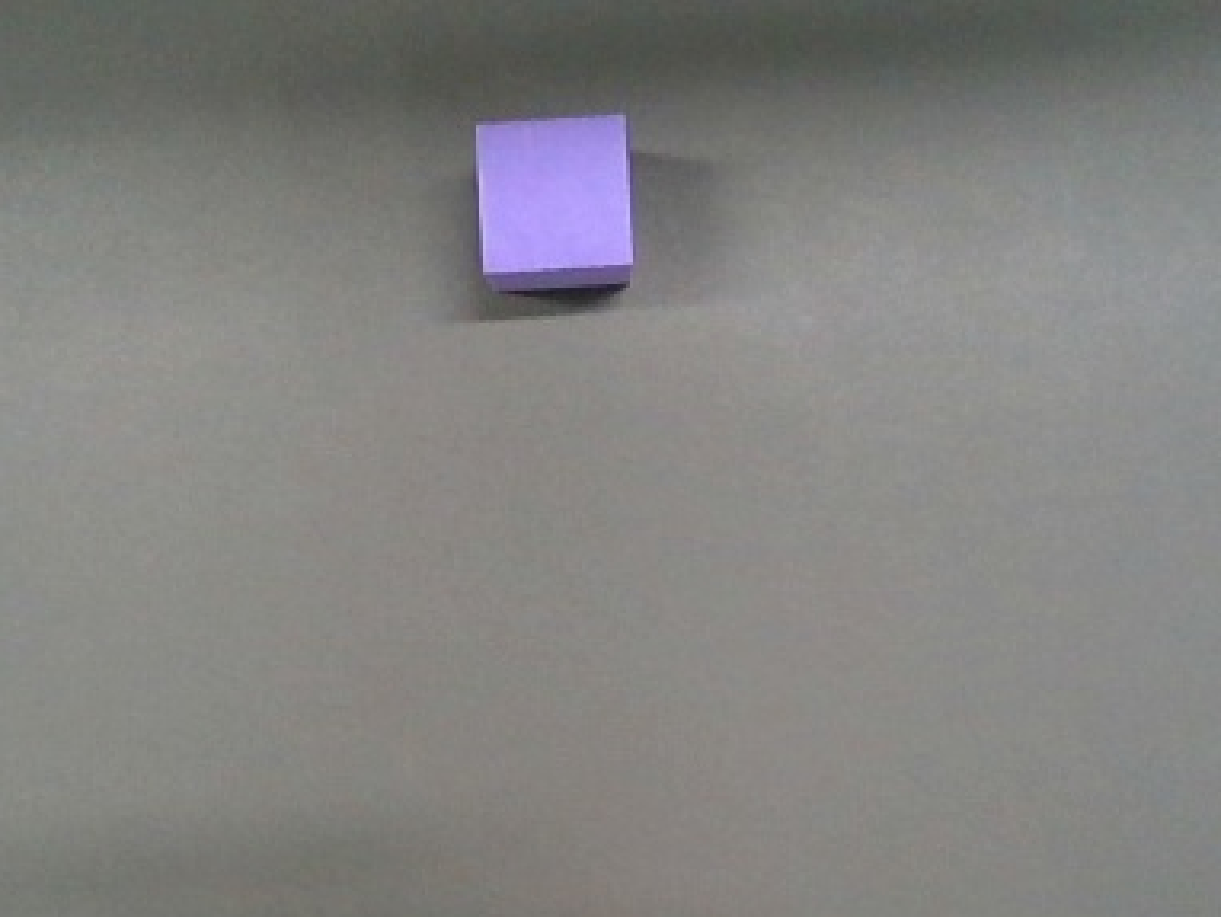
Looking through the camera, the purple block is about 50.2 centimetres away.
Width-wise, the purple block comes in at 6.0 centimetres.
